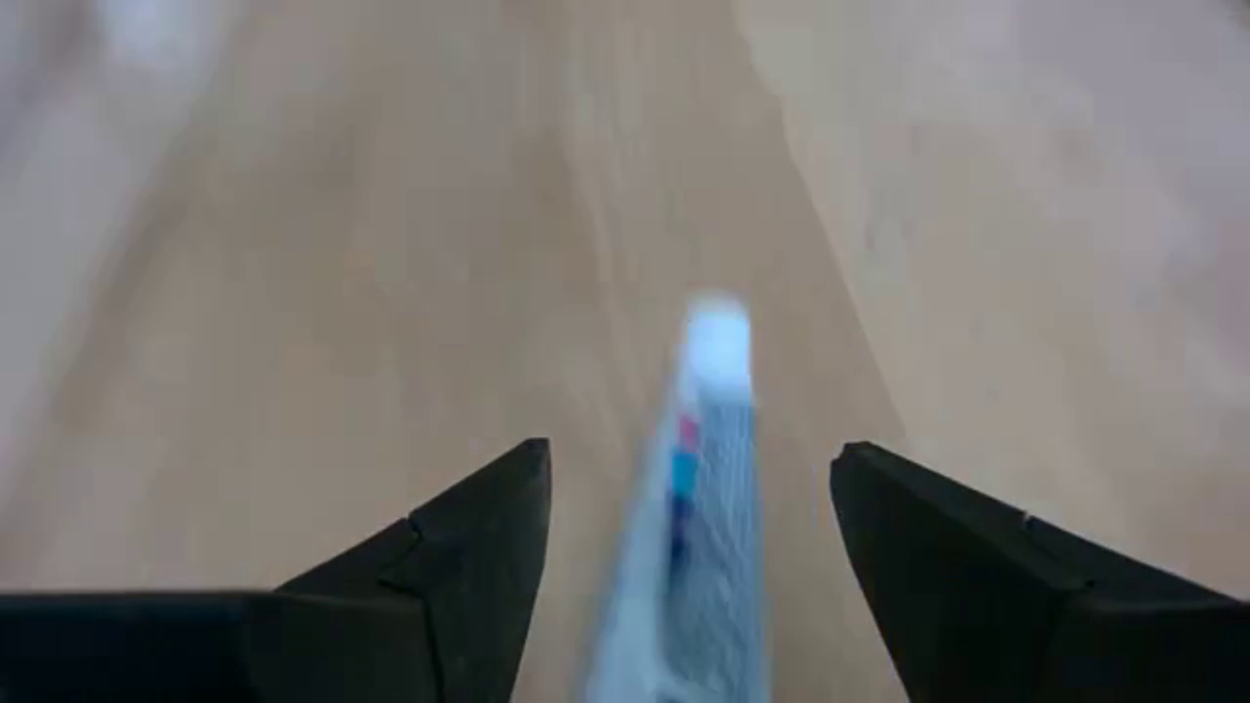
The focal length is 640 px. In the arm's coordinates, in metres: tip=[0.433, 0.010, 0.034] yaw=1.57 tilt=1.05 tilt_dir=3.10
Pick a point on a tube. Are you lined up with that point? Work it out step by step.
Tube: pixel (702, 491)
Spot straight below the gripper: (668, 548)
Error right in the picture ≈ 0.008 m
Error up in the picture ≈ 0.014 m
Picture right, in the arm's axes = (cos(yaw), sin(yaw)) = (cos(1.57), sin(1.57)) = (0.001, 1.000)
Picture up, in the arm's axes = (-sin(yaw), cos(yaw)) = (-1.000, 0.001)
Move = error right × picture right + error up × picture up = 0.008 × (0.001, 1.000) + 0.014 × (-1.000, 0.001) = (-0.014, 0.008) m
Target = tip + move = (0.433, 0.010) + (-0.014, 0.008) = (0.419, 0.018) m
Length of the move = √((-0.014)² + 0.008²) = 0.016 m
Lined up (within 0.02 m)? 0.016 < 0.02, so yes
